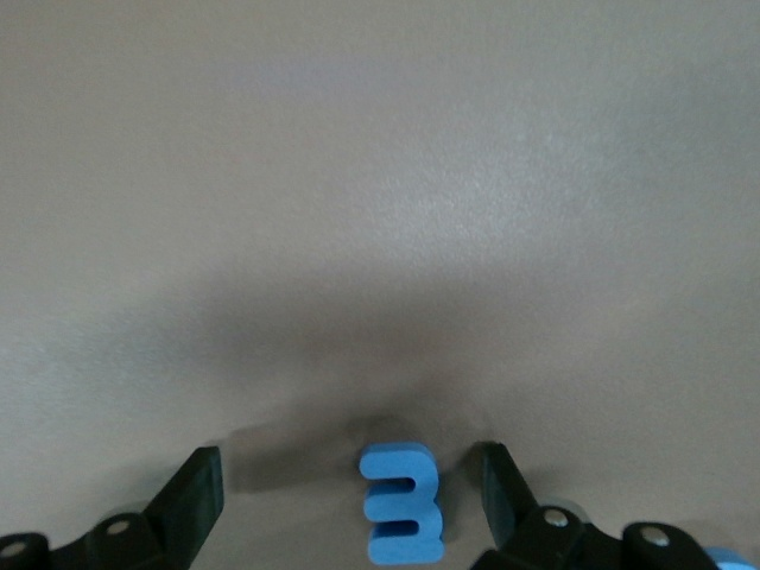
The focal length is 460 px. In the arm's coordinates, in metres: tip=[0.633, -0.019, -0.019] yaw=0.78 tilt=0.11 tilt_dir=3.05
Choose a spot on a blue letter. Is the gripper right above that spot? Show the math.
Blue letter: at (403, 500)
Spot straight below the gripper: (352, 454)
Gap right in the picture ≈ 0.018 m
Gap up in the picture ≈ -0.007 m
Picture right, in the arm's axes = (cos(yaw), sin(yaw)) = (cos(0.78), sin(0.78)) = (0.711, 0.703)
Picture up, in the arm's axes = (-sin(yaw), cos(yaw)) = (-0.703, 0.711)
Move = gap right · picture right + gap up · picture up = 0.018 · (0.711, 0.703) + (-0.007) · (-0.703, 0.711) = (0.018, 0.008) m
New position = tip + move = (0.633, -0.019) + (0.018, 0.008) = (0.651, -0.011) m
Distance to move = √(0.018² + 0.008²) = 0.01970 m
Lined up (within 0.02 m)? 0.01970 < 0.02, so yes
